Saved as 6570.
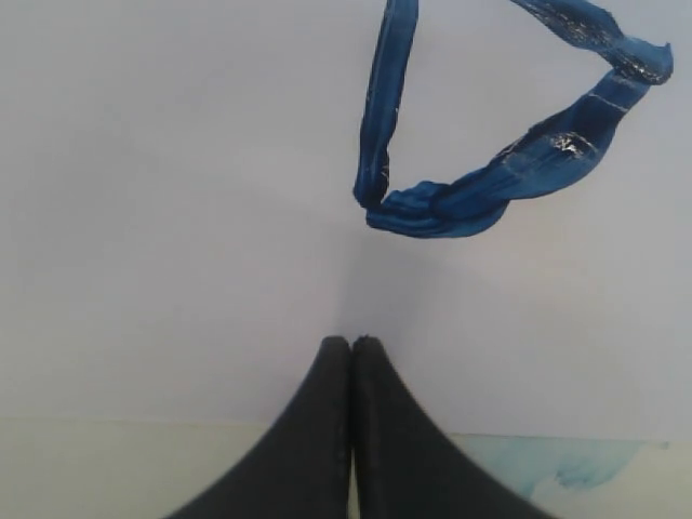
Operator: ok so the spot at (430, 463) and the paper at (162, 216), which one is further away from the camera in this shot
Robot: I think the paper at (162, 216).
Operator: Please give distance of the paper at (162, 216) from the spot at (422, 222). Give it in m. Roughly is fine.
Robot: Looks like 0.07 metres.
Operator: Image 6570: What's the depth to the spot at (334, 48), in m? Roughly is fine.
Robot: The spot at (334, 48) sits about 0.17 metres away.
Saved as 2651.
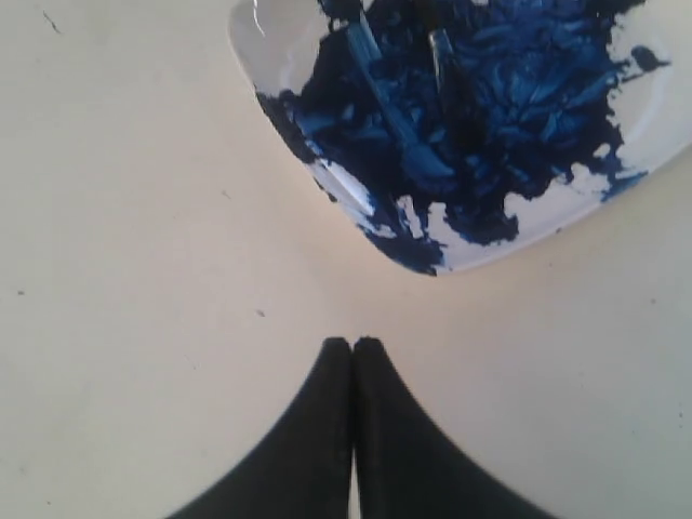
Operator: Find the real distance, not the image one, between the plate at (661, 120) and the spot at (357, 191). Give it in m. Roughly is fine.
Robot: Looks like 0.16 metres.
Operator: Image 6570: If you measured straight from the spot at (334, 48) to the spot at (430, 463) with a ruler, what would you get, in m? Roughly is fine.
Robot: Somewhere around 0.13 metres.
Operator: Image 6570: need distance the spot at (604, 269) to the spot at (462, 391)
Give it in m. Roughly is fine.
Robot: Estimated: 0.06 metres.
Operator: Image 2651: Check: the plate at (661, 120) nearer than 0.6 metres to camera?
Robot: yes
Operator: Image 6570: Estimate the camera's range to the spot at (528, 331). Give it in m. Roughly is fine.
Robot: Somewhere near 0.15 metres.
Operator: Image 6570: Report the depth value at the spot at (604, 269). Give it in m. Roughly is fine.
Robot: Its depth is about 0.17 metres.
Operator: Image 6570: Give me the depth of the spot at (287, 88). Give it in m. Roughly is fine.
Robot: Roughly 0.16 metres from the viewpoint.
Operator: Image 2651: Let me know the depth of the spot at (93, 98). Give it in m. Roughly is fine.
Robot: 0.35 metres.
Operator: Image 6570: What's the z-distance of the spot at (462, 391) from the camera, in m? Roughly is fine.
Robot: The depth is 0.15 metres.
